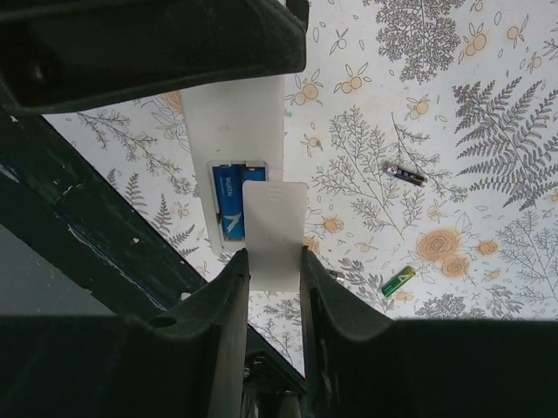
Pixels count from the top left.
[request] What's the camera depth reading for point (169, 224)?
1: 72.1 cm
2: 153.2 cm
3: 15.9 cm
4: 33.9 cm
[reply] 4
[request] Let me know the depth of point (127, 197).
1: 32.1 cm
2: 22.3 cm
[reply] 1
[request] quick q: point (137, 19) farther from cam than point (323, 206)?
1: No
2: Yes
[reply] 1
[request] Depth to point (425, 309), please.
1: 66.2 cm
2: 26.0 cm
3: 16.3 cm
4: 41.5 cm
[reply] 4
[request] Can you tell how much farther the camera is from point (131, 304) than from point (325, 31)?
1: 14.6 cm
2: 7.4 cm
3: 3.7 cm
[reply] 1
